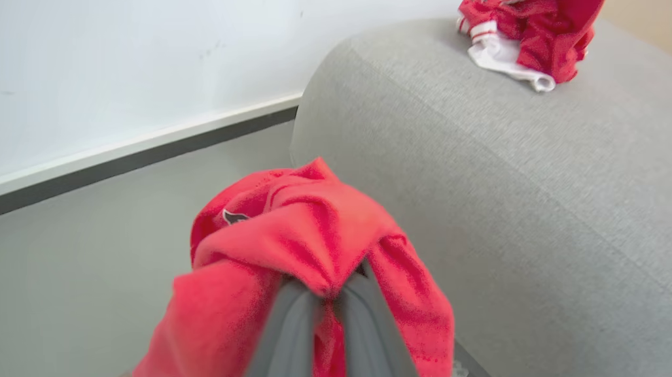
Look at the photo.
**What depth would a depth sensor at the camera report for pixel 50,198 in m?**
~0.509 m

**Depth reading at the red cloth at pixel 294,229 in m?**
~0.086 m

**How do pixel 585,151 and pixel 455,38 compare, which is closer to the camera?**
pixel 585,151

